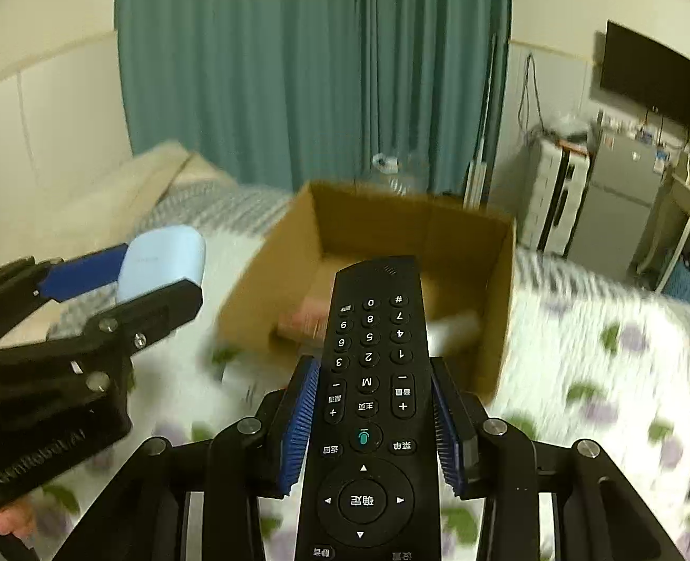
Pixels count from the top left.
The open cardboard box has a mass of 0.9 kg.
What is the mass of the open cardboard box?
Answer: 0.9 kg
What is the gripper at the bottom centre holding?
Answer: It is holding a black remote control.
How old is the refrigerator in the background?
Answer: I can't tell the refrigerator's age from this photo.
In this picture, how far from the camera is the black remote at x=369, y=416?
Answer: Approx. 0.098 meters.
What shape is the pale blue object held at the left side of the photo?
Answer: A square with rounded corners
